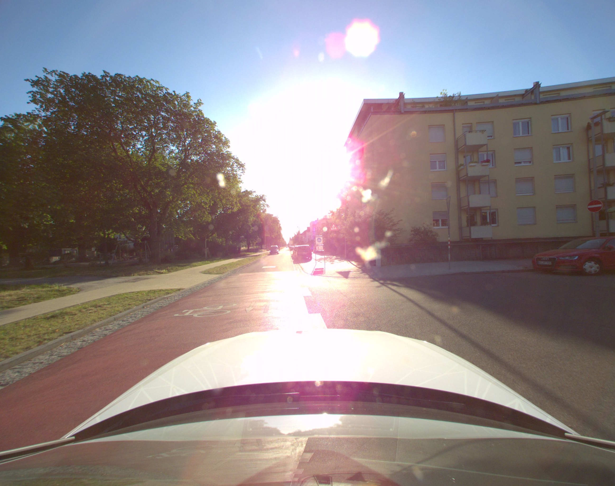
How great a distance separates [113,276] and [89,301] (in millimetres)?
7155

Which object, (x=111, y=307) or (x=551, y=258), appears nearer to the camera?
(x=111, y=307)

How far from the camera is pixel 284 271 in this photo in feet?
47.6

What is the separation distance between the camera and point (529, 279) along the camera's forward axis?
8.01 m

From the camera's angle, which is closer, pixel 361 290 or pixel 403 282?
pixel 361 290

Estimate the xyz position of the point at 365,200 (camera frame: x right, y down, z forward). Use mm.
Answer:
(5760, -4285, 24555)

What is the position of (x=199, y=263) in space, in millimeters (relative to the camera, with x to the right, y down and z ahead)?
(-10704, 2052, 21955)

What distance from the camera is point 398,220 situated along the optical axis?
71.5 feet

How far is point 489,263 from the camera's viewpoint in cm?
1242

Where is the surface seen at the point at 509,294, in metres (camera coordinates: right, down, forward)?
(5.15, 1.35, 5.99)

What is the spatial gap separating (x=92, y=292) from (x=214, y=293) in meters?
5.05

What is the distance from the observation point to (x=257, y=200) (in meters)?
51.9

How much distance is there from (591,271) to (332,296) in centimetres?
977

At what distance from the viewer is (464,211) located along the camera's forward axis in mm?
21838

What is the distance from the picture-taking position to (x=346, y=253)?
2468 centimetres

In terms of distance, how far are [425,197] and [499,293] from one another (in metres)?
17.7

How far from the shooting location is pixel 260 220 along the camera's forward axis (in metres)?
53.3

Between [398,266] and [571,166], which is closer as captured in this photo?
[398,266]

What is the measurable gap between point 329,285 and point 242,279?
4.96m

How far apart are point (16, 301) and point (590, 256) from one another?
19.6m

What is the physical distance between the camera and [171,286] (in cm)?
995

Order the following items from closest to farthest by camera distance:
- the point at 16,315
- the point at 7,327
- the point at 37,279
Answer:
the point at 7,327, the point at 16,315, the point at 37,279

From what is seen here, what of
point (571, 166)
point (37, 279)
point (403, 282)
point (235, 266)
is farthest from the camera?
point (571, 166)
